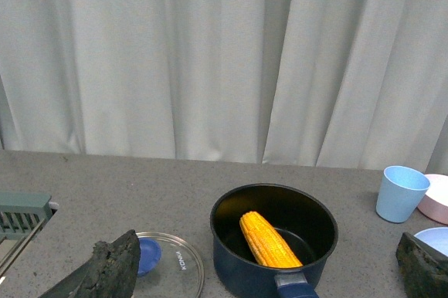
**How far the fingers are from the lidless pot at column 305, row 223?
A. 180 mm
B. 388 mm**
B.

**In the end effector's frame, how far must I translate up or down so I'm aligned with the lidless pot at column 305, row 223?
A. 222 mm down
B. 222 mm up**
A.

